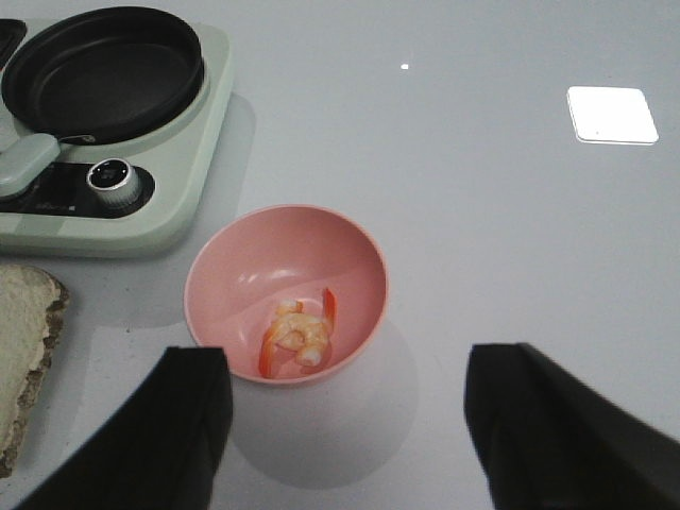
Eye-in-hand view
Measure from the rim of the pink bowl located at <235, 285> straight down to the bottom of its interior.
4.7 centimeters
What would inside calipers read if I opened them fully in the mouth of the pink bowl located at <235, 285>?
12.5 centimeters
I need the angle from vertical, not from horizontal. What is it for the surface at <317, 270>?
52°
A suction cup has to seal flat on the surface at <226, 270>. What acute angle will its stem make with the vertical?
62°
